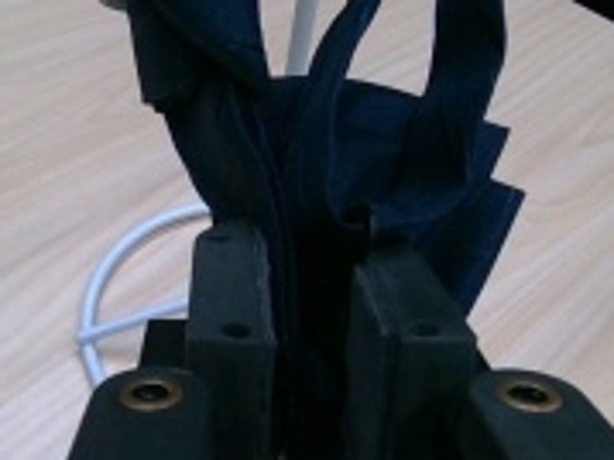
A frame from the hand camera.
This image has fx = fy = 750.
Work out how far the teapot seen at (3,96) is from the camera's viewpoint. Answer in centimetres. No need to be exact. teapot not visible
